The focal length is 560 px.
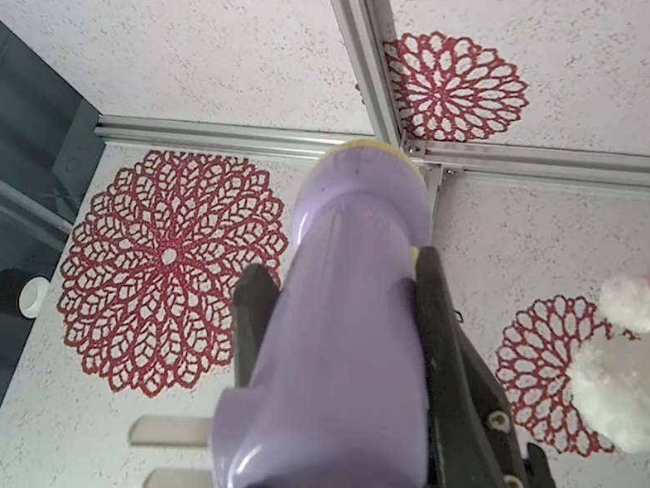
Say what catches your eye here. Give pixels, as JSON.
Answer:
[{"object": "plug", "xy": [175, 432]}]

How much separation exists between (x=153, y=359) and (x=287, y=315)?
732 mm

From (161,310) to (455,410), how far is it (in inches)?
29.69

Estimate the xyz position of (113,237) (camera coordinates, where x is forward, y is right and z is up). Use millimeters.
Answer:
(890, -333, 12)

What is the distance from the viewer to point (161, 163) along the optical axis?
0.917m

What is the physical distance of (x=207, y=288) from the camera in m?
0.816

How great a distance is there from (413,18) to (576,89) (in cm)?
19.8

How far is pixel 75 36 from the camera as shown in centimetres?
74.1

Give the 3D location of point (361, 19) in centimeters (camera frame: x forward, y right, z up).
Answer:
(53.9, 3.6, 20.8)

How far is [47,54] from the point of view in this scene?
798mm

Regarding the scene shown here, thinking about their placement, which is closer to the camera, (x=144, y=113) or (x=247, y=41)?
(x=247, y=41)

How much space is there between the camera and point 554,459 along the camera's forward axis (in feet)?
2.048

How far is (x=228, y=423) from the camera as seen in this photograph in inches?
3.83

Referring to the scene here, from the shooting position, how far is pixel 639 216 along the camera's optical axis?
684 millimetres

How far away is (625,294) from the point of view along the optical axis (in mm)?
497

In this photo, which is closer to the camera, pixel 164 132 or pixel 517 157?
pixel 517 157

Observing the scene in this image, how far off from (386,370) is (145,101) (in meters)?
0.838

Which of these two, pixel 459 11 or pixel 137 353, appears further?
pixel 137 353
